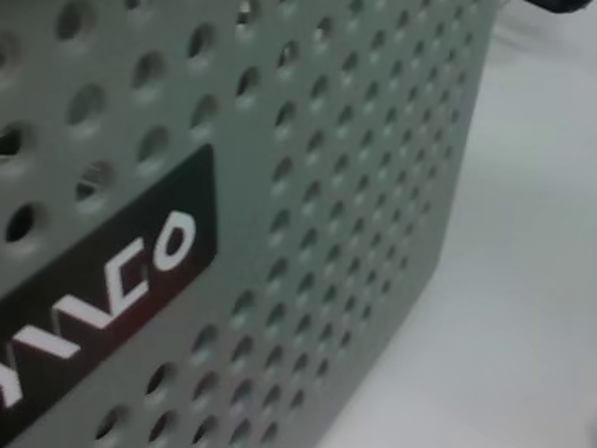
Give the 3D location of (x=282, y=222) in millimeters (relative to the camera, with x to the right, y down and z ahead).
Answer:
(-3, 0, 168)

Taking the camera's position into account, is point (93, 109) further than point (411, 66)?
No

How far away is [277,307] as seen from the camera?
17.9cm

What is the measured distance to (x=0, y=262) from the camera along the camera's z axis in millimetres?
112

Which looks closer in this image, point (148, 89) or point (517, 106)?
point (148, 89)

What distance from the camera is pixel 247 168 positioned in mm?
150

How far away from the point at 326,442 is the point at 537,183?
135 millimetres

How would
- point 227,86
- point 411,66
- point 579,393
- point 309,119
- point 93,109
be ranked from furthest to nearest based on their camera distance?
1. point 579,393
2. point 411,66
3. point 309,119
4. point 227,86
5. point 93,109

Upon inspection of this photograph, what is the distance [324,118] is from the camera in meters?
0.167

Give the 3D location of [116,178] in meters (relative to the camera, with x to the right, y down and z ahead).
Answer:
(-0.022, -0.005, 0.123)

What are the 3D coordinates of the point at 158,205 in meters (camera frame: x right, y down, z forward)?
(-0.018, -0.002, 0.133)

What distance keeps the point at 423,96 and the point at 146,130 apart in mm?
97

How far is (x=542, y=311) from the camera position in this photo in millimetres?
290

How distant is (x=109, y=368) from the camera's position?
138 millimetres

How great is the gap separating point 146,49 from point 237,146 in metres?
0.030

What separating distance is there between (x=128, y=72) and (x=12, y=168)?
0.018 metres

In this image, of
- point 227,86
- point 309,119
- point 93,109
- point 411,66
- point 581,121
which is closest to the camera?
point 93,109

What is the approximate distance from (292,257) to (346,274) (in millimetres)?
31

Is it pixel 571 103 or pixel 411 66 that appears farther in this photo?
pixel 571 103

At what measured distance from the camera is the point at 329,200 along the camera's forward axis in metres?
0.182

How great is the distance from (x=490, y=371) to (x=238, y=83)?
15.5cm

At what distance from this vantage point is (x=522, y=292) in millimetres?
295

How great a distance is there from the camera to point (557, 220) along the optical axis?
32.3 centimetres
